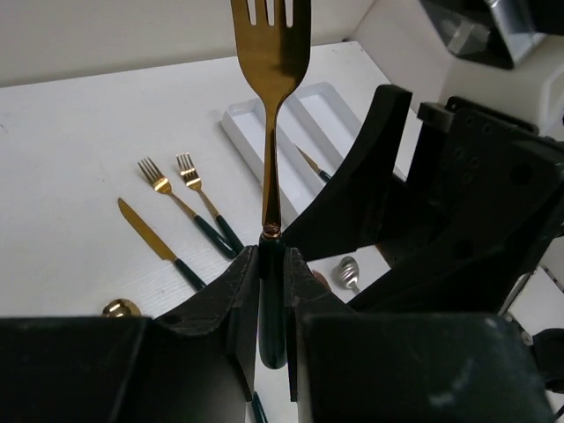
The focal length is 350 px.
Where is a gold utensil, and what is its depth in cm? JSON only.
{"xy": [273, 52], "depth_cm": 11.0}
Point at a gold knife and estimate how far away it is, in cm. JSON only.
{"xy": [147, 233], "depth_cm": 45.6}
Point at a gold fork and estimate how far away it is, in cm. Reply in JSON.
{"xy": [159, 182], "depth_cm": 49.2}
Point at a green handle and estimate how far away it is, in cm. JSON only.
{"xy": [270, 248], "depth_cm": 14.1}
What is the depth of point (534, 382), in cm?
3.0
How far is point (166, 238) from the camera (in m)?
0.465
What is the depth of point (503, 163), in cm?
12.6
